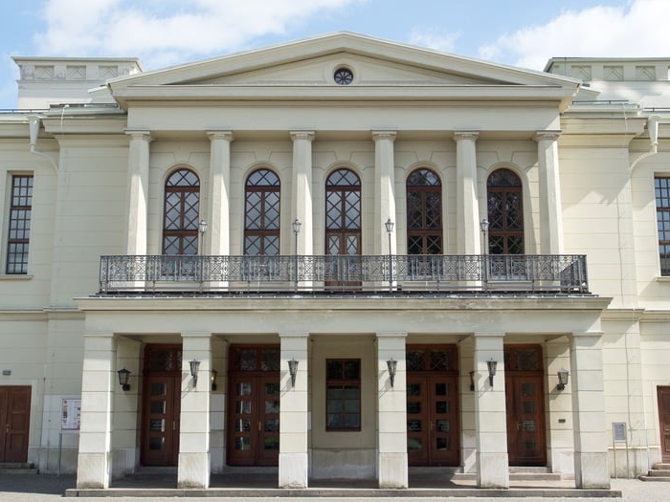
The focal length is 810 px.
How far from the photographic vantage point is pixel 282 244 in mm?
22035

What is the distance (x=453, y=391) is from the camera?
22024 mm

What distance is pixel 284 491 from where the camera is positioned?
1801cm

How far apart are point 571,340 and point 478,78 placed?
7689mm

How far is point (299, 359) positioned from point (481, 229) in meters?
6.36

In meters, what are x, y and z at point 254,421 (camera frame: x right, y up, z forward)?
(-2.19, -4.62, 21.98)

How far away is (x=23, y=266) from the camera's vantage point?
24.1m

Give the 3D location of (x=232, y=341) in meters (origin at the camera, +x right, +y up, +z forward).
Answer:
(-2.77, -2.45, 21.85)

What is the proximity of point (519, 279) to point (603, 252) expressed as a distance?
3902 mm

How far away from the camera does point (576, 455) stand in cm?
1860

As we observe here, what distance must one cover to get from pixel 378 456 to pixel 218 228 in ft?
24.2

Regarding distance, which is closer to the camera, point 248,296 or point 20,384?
point 248,296

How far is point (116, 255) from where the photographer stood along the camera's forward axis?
20407mm

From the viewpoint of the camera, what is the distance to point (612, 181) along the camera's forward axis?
2315 centimetres

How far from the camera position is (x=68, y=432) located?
2231 centimetres

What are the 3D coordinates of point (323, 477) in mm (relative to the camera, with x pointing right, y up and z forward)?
(-288, -5941, 21223)

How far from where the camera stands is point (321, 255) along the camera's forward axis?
20657 millimetres

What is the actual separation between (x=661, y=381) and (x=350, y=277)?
9512mm

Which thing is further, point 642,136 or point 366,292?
point 642,136

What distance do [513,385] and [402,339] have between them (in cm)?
491
